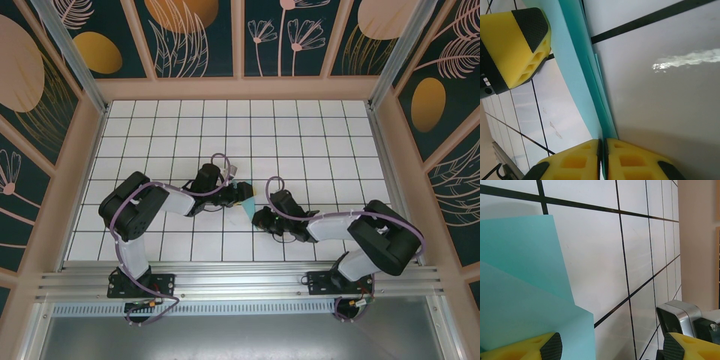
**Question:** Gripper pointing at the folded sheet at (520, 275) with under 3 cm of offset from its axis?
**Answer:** no

